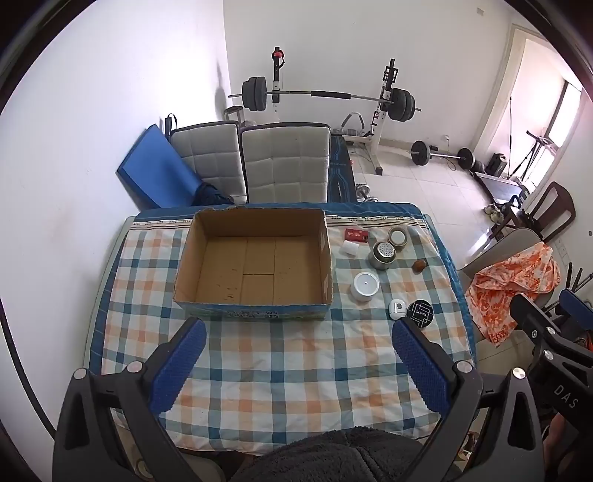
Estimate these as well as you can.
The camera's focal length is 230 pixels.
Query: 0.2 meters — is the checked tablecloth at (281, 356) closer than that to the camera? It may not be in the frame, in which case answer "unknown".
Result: no
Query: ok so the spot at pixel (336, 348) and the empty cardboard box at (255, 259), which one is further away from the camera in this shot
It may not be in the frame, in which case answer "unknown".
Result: the empty cardboard box at (255, 259)
